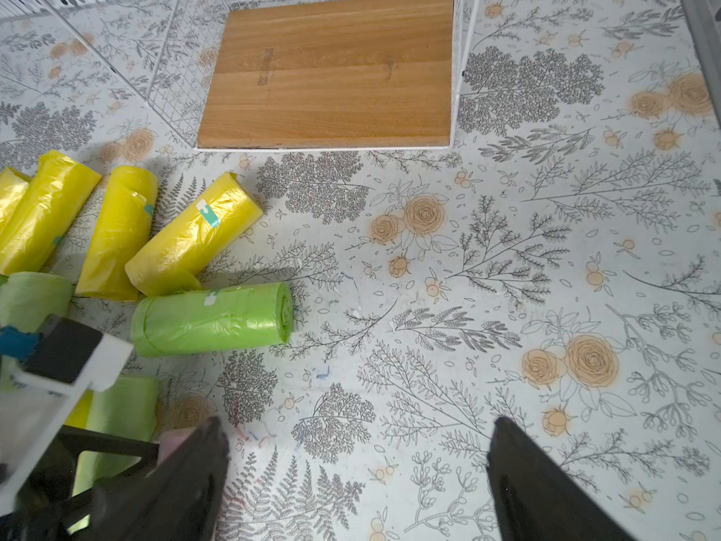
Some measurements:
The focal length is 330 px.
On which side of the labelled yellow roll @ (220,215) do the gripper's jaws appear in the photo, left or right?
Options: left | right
right
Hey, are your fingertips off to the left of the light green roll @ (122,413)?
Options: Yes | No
No
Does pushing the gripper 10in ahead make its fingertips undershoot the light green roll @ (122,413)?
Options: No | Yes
No
